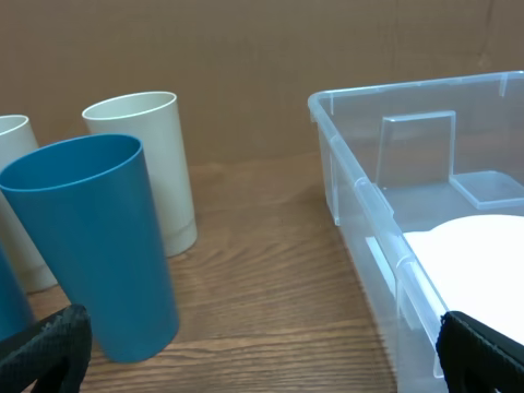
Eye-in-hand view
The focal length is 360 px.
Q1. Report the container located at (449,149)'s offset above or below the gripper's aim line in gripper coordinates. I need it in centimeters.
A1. Go 7.1 centimeters down.

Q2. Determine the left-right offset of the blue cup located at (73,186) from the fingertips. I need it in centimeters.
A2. 10.9 centimeters to the left.

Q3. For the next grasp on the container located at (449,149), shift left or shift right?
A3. Right!

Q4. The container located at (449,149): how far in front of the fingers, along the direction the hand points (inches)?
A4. Approx. 14.4 inches.

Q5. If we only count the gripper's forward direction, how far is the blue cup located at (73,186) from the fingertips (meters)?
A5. 0.111 meters more.

